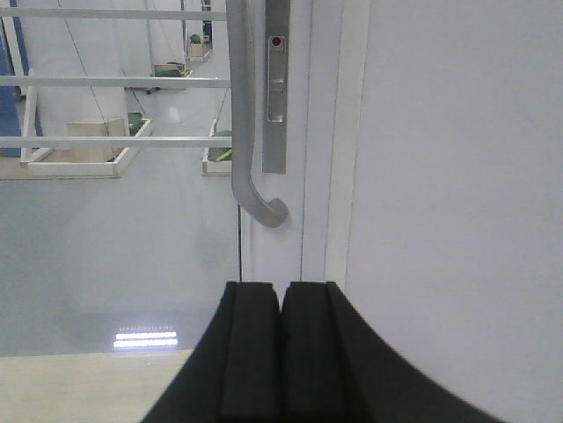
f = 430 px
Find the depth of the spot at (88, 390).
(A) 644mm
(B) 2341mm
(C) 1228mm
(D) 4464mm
C
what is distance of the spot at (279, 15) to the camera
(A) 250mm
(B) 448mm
B
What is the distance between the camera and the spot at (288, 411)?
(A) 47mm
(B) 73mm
B
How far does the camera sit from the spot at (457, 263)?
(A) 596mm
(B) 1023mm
A
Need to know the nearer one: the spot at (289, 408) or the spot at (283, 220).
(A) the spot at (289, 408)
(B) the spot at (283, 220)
A
